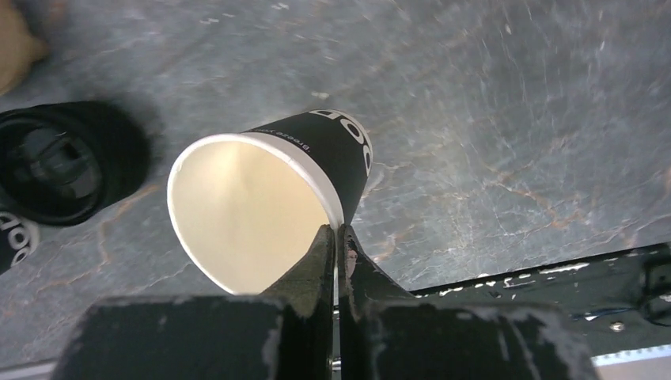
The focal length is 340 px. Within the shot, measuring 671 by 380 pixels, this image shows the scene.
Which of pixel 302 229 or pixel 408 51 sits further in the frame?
pixel 408 51

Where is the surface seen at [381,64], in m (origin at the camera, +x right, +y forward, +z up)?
(0.035, 0.292, 0.108)

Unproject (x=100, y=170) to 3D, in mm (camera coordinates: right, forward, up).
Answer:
(-179, 252, 15)

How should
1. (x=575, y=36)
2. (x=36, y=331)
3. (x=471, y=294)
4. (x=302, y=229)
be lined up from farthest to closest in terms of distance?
(x=36, y=331) → (x=471, y=294) → (x=575, y=36) → (x=302, y=229)

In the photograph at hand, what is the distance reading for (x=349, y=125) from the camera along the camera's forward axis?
20.6cm

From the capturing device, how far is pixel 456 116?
30.1 cm

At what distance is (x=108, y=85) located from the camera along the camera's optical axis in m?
0.304

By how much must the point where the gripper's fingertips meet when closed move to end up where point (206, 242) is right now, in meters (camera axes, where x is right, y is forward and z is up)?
(-0.066, 0.023, -0.007)

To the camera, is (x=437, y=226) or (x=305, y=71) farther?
(x=437, y=226)

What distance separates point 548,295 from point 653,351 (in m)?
0.133

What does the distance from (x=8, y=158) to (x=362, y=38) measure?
0.287 metres

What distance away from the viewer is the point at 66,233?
348 mm

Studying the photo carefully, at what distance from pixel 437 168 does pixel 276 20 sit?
190 millimetres

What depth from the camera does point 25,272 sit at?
363 millimetres

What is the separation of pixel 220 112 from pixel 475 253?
0.278 m

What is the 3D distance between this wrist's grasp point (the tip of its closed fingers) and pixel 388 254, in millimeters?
203

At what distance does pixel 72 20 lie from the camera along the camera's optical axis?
0.952ft

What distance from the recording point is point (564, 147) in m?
0.306

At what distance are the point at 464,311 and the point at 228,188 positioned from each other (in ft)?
0.544

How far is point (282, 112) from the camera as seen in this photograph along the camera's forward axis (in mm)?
306

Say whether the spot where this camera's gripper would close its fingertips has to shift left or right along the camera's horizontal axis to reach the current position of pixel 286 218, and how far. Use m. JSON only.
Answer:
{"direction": "left", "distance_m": 0.029}

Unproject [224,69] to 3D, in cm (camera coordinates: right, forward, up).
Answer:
(-10.2, 29.7, 10.6)

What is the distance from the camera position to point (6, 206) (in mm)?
255

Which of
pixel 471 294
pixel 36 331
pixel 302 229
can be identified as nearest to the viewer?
pixel 302 229

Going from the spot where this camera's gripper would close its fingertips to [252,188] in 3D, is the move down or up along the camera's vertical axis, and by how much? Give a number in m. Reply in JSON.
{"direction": "up", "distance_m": 0.020}
